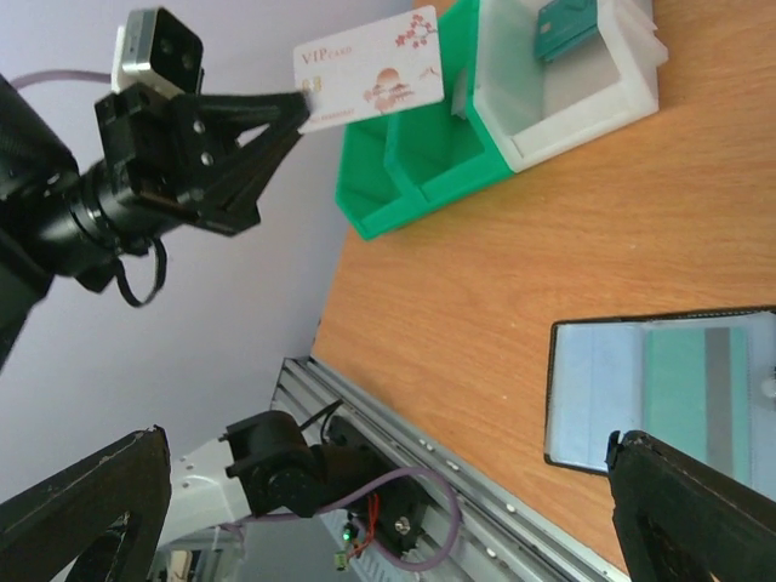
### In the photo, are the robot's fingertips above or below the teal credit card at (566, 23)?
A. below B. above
A

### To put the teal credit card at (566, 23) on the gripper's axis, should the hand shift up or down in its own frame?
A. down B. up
B

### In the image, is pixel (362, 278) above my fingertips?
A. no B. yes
B

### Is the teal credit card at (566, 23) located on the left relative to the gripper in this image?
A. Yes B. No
B

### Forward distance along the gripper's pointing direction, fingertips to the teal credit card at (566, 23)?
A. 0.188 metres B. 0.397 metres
B

